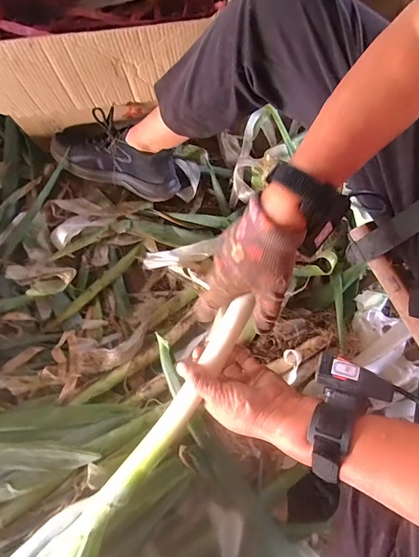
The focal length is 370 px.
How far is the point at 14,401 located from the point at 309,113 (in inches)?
27.00

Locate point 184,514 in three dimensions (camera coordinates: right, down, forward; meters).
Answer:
(-0.034, 0.359, 0.607)

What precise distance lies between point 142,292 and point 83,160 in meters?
0.271

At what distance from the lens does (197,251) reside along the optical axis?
67.5cm

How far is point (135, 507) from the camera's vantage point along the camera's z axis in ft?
1.815

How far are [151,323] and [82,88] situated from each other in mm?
417

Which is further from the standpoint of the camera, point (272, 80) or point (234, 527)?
point (234, 527)

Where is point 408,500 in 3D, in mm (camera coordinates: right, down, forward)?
(148, 163, 271)

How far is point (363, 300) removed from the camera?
624 millimetres

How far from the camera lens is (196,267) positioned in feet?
2.226

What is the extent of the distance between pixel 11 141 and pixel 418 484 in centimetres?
88.0

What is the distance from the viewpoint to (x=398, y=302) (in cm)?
47.0

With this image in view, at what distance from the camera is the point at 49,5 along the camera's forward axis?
31.04 inches

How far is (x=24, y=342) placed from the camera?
717 millimetres

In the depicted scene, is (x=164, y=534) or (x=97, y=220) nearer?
(x=164, y=534)

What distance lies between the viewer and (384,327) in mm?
660

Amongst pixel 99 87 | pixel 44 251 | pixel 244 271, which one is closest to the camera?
pixel 244 271

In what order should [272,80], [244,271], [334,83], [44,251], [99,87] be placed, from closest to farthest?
1. [244,271]
2. [334,83]
3. [272,80]
4. [99,87]
5. [44,251]

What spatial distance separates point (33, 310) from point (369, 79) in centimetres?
67.9

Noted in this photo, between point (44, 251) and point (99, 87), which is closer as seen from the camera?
point (99, 87)

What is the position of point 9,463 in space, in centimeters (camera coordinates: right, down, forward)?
(-26.0, 24.2, 54.9)

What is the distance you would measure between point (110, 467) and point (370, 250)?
459mm

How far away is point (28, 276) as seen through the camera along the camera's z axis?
0.725 m
